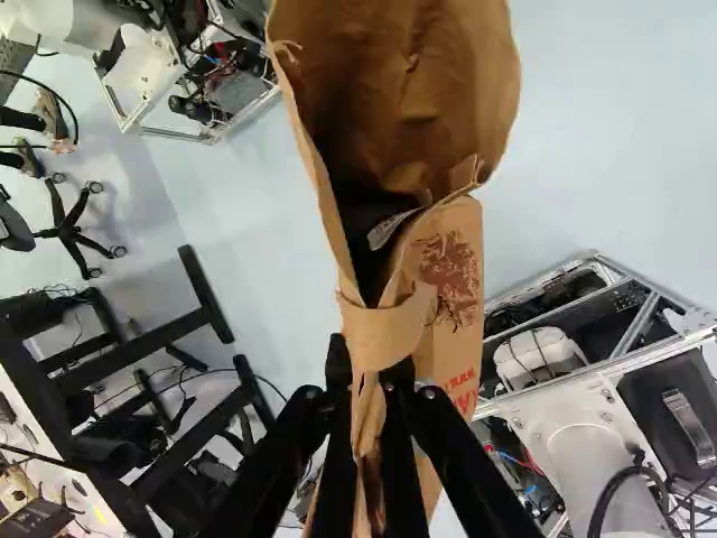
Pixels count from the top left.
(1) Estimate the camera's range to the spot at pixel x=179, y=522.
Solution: 127.1 centimetres.
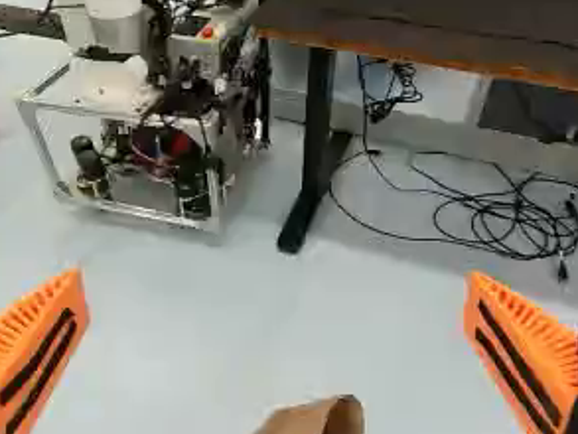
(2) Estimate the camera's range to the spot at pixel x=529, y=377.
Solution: 14.0 centimetres.
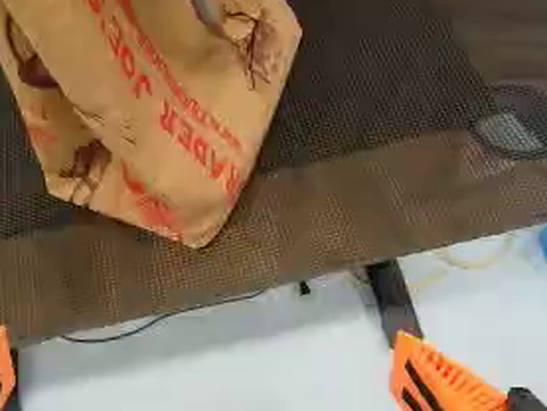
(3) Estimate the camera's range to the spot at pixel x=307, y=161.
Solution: 50.2 centimetres.
